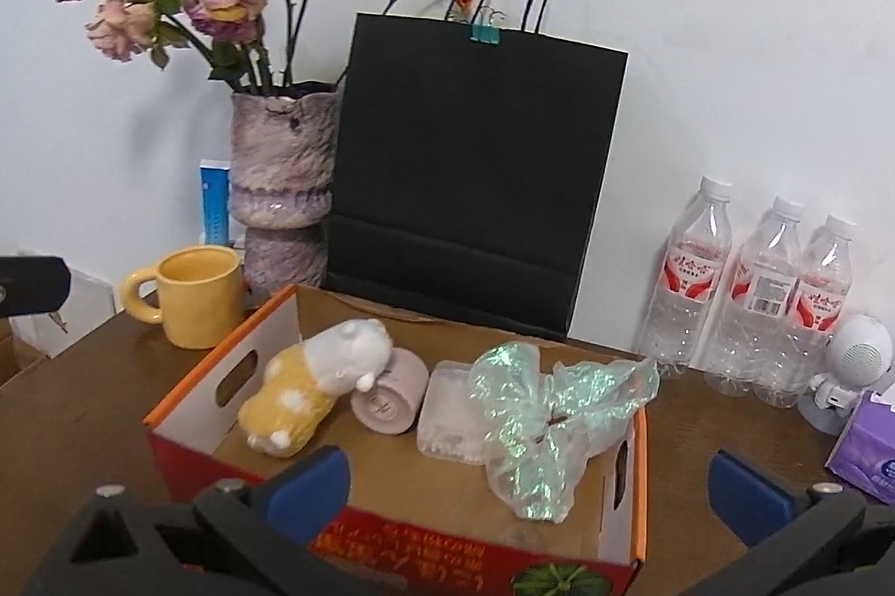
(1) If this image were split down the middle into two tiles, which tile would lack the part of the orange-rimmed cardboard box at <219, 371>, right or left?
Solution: Right
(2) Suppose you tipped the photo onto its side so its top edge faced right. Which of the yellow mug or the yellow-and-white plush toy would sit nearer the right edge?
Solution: The yellow mug
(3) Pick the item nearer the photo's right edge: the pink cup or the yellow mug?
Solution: The pink cup
